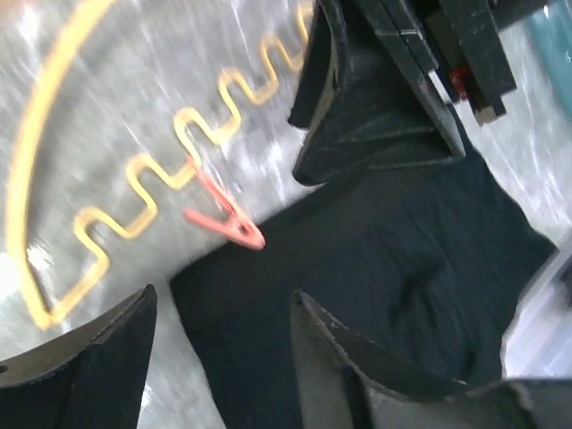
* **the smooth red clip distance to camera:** 12 in
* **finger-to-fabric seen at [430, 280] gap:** 10 in
